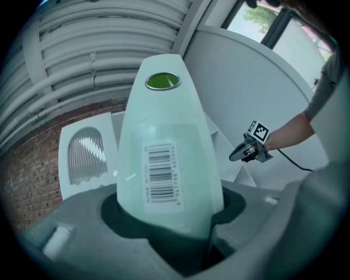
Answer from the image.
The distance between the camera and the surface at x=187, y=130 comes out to 75 mm.
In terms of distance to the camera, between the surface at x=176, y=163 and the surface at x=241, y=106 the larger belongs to the surface at x=241, y=106.
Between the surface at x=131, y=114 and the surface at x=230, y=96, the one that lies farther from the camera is the surface at x=230, y=96.
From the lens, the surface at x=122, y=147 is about 70 mm away.
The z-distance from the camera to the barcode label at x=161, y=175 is 60 mm.
